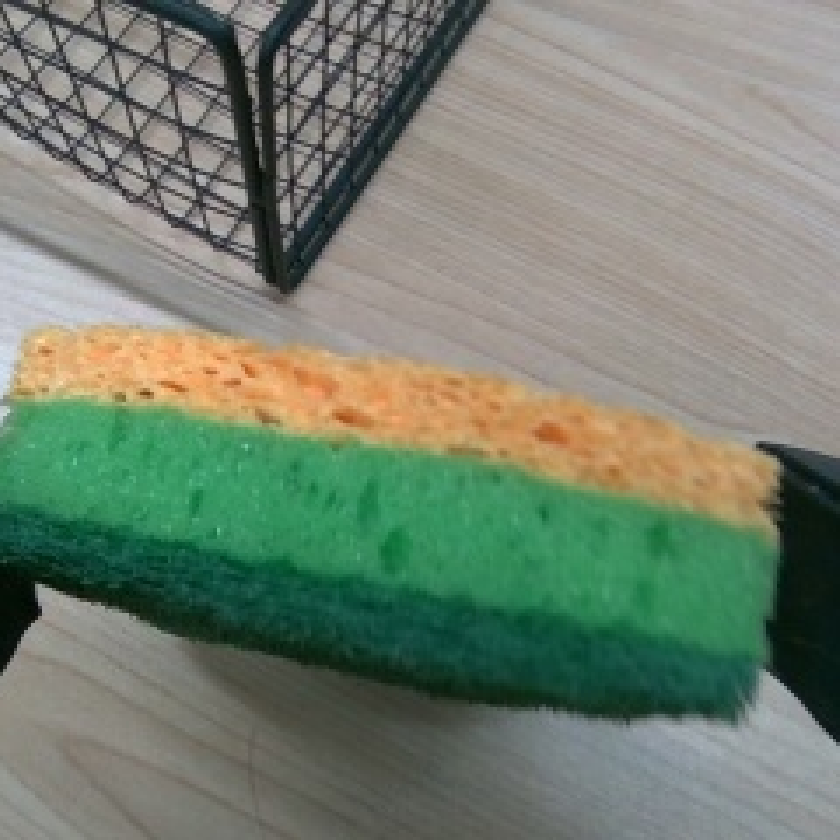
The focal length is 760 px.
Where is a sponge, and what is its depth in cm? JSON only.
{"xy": [446, 533], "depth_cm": 6.6}
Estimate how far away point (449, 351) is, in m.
0.180
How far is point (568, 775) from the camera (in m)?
0.147
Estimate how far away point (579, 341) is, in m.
0.180
